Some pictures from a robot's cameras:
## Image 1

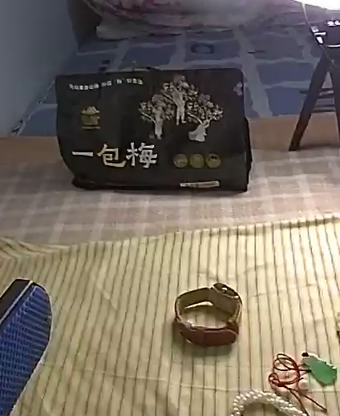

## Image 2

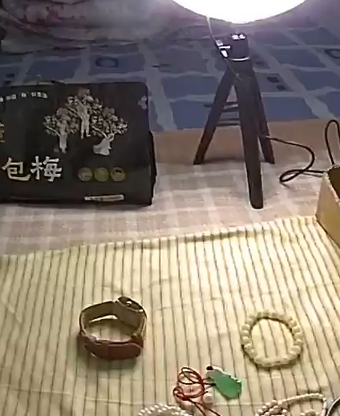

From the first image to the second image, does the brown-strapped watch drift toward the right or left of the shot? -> left
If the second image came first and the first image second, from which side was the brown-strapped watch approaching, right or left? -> left
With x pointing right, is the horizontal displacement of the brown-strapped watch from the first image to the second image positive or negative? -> negative
